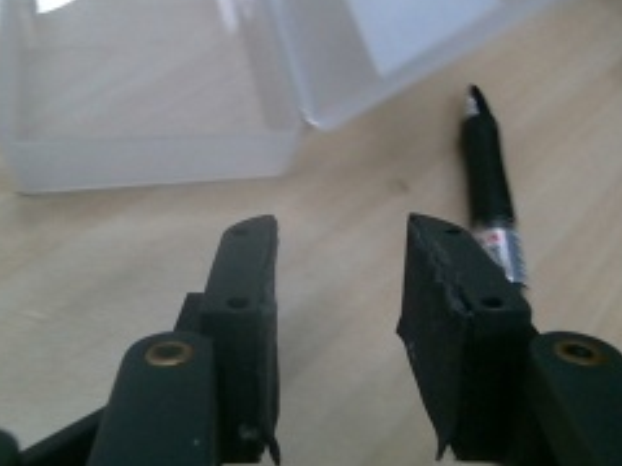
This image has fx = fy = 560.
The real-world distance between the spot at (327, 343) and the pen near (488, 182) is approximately 66 mm.
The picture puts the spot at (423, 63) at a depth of 133 mm.
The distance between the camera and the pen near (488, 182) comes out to 160 mm.
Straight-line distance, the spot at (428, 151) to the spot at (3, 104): 123 mm.
